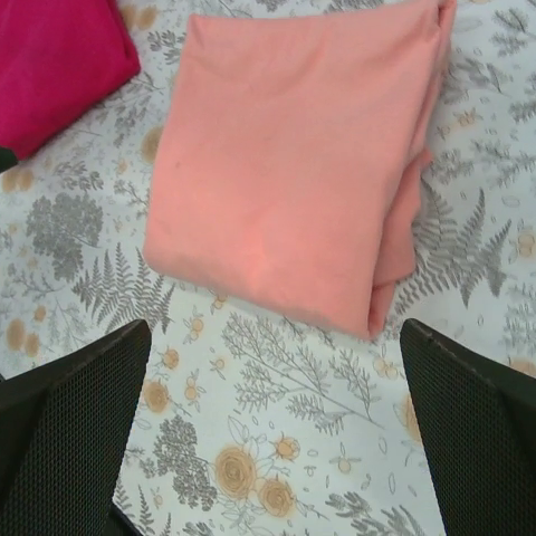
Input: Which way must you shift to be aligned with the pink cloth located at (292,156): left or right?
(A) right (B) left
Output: (A) right
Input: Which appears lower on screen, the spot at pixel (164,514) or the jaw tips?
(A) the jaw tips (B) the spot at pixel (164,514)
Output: (B) the spot at pixel (164,514)
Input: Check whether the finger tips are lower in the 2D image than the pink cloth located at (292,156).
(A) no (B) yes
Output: (B) yes
